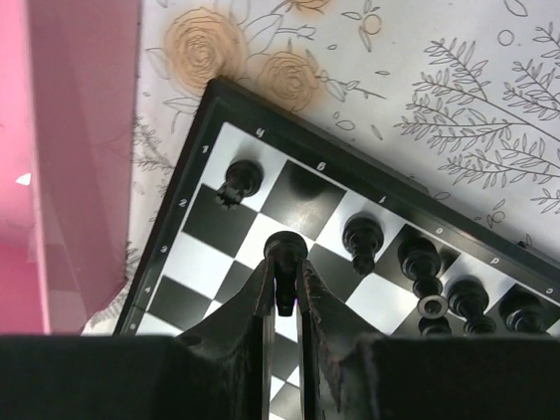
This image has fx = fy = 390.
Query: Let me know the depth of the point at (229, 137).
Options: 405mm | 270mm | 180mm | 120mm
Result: 180mm
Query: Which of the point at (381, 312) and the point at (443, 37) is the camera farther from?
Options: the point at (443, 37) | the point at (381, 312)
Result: the point at (381, 312)
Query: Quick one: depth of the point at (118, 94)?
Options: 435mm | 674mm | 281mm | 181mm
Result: 181mm
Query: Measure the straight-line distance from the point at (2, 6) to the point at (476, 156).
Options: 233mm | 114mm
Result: 233mm
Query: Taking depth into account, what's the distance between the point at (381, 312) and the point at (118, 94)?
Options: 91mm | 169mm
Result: 169mm
